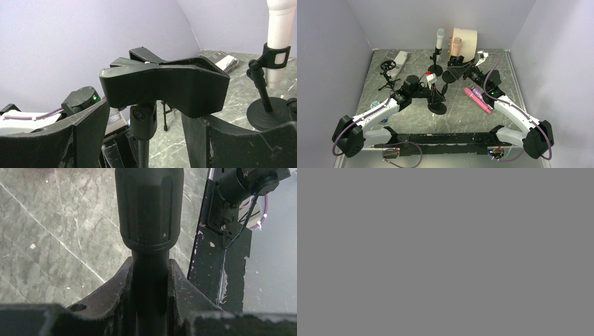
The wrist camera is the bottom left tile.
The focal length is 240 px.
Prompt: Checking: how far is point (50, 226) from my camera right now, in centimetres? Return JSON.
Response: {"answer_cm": 33}

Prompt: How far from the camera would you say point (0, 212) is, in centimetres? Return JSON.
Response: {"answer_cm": 31}

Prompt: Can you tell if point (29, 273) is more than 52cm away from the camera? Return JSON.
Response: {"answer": false}

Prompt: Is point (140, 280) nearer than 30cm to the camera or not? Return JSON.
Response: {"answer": true}

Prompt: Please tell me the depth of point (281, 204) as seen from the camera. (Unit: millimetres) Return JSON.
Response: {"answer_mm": 576}

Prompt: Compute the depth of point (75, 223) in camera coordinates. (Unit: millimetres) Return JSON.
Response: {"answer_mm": 342}

